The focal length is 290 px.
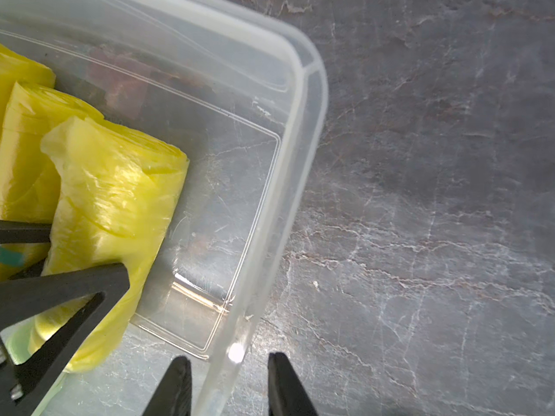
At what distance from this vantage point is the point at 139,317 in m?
0.207

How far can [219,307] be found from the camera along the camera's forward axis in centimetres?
19.5

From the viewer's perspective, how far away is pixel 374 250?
6.84 inches

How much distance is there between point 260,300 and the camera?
188 mm

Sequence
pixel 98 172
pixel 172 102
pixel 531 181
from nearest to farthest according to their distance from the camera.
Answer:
pixel 98 172 < pixel 531 181 < pixel 172 102

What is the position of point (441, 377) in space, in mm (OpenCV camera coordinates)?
(87, 87, 177)

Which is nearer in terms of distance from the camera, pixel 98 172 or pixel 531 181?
pixel 98 172

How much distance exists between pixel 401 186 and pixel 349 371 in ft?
0.350

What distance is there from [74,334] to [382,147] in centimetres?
18.2

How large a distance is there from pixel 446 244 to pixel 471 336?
0.048 m

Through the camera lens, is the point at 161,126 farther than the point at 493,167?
Yes

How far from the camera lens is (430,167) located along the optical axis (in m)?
0.165

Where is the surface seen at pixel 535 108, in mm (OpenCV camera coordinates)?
(114, -42, 155)

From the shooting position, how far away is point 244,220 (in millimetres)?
184

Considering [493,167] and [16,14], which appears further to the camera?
[16,14]

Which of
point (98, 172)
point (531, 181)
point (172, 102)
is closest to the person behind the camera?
point (98, 172)

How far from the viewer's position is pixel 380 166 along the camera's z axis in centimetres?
16.8

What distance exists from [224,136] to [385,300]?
129 millimetres

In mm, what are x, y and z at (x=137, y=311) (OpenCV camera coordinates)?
(-107, 74, 207)

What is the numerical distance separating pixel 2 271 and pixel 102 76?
0.135 meters

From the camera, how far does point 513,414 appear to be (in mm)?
174

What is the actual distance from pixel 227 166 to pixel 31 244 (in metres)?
0.127

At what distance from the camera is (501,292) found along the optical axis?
167mm
